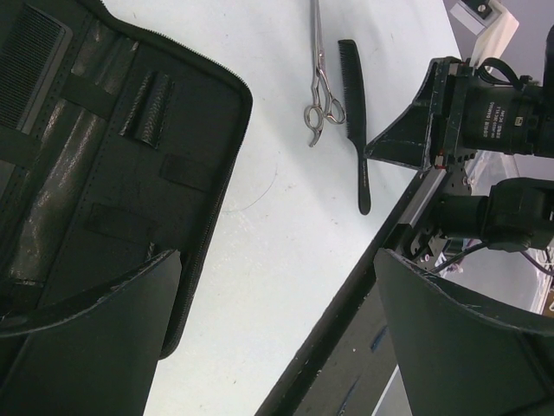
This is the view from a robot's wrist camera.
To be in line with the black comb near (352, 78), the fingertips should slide 87 millimeters right.
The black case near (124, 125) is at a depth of 234 millimeters.
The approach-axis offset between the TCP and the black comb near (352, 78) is 283 millimeters.
